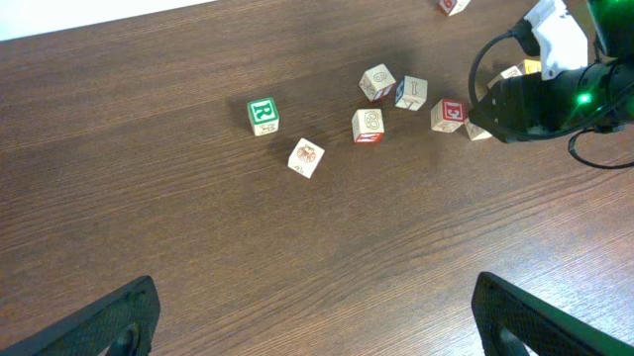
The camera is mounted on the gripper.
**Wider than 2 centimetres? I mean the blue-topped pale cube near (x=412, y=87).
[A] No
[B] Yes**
B

